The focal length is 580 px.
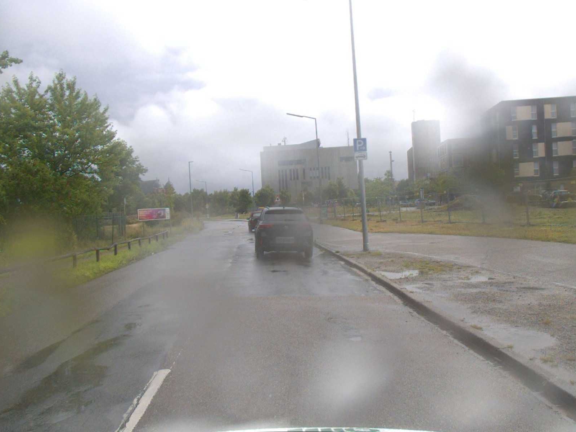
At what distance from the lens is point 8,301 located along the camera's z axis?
10118 millimetres

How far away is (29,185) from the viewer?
24.4 m

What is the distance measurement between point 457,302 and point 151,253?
17104 mm

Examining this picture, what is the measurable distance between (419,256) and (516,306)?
684cm

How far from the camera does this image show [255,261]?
16968 millimetres

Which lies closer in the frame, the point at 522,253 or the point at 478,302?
the point at 478,302

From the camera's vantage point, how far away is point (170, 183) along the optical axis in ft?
253

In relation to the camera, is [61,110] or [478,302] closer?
[478,302]

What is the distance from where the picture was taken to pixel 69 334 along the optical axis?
287 inches

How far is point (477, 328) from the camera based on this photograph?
675 centimetres

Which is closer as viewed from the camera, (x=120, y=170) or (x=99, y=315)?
(x=99, y=315)

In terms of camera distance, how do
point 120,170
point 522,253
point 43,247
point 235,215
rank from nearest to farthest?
point 522,253
point 235,215
point 43,247
point 120,170

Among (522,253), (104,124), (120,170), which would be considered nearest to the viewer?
(522,253)

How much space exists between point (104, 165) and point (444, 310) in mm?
30858

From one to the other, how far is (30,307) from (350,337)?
6.59 metres

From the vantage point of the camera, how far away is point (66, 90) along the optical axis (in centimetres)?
3326

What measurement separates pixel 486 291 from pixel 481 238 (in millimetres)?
9501

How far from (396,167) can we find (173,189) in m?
62.0

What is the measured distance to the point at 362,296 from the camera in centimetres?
969

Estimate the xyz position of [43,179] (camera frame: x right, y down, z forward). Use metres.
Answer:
(-10.32, -1.48, 24.85)

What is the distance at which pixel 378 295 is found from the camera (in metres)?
9.79

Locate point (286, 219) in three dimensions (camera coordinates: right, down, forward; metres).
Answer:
(-0.04, 0.10, 17.23)

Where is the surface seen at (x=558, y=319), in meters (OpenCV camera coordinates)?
(3.23, 1.17, 6.87)
